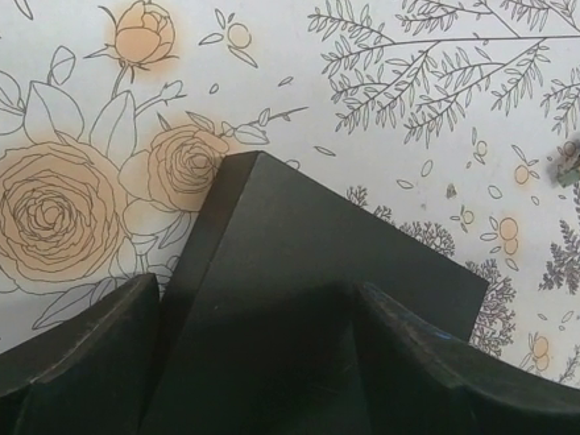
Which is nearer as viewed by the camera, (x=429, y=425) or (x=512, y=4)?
(x=429, y=425)

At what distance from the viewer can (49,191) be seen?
136 mm

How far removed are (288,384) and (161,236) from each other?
0.185 feet

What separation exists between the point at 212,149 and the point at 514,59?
0.459 feet

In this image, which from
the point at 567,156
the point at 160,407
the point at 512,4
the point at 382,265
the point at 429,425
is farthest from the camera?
the point at 567,156

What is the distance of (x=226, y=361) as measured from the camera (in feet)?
0.44

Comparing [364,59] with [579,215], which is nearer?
[364,59]

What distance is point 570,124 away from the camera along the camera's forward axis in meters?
0.24

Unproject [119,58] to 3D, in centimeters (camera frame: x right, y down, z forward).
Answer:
(-4.8, -4.5, 14.4)

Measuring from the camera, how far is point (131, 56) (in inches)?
5.73

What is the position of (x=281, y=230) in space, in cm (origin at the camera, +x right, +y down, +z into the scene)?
(-0.2, 0.3, 14.0)

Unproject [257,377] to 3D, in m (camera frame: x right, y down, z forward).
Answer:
(-0.009, 0.043, 0.139)

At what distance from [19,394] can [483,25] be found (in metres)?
0.21

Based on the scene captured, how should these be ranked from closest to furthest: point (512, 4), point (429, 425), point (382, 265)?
point (429, 425), point (382, 265), point (512, 4)

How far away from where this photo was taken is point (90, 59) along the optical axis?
0.460ft

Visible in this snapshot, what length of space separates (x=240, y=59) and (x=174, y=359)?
92 millimetres

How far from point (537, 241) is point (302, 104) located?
5.13 inches

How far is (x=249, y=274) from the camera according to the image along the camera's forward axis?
13.7 cm

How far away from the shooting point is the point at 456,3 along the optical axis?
0.20 metres

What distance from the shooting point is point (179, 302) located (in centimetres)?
13.8

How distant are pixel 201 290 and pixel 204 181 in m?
0.04

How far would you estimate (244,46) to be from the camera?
16.2 cm

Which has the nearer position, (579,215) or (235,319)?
(235,319)
